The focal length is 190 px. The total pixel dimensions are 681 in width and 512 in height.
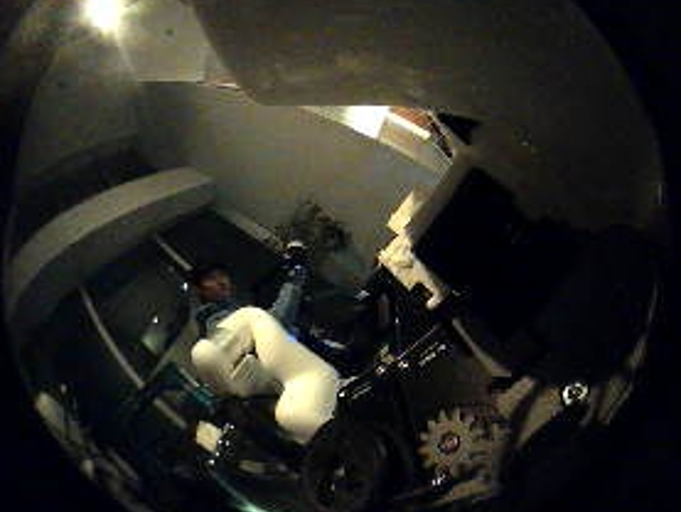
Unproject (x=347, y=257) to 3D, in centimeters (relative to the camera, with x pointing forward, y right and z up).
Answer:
(258.1, 10.3, -2.0)

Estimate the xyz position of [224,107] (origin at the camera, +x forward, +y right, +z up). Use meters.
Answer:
(1.754, -1.558, 1.994)

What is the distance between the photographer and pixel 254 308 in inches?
14.85

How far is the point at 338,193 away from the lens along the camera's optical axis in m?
2.067

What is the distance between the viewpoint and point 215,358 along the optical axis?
0.841 ft

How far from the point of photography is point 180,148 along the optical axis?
2.391 m

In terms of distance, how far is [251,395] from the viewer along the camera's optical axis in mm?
314

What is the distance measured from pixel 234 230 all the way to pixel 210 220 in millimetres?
538

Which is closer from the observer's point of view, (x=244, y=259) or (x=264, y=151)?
(x=264, y=151)

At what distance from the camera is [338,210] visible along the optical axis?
2.204 m

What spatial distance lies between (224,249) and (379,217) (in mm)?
2308

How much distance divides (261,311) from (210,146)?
317.4 cm

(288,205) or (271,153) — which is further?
(288,205)

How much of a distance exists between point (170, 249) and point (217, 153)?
63.21 inches

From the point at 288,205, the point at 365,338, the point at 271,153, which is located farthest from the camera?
the point at 288,205

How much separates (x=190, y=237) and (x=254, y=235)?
1072 mm

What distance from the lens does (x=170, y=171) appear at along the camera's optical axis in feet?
7.573

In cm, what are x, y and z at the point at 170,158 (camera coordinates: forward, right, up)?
(254.9, -344.6, 191.0)

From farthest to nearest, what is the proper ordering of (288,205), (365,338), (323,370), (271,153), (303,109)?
(288,205)
(271,153)
(303,109)
(365,338)
(323,370)

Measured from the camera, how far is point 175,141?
2317 millimetres

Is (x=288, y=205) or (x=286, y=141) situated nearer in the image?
(x=286, y=141)

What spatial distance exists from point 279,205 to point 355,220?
43.20 inches

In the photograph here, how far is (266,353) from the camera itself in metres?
0.310
